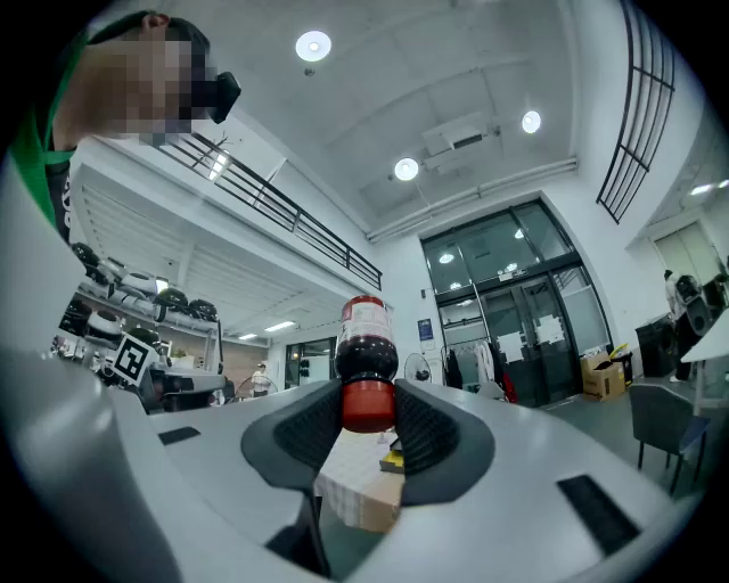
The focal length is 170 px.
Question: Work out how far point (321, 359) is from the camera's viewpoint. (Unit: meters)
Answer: About 5.544 meters

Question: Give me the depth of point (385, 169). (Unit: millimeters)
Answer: About 4126 millimeters

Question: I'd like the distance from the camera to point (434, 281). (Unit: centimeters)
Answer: About 440.2 centimeters

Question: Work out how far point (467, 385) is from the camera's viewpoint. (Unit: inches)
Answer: About 124.6 inches

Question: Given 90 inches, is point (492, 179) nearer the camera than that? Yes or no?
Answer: No

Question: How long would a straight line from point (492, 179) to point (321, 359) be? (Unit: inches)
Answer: About 310.0 inches

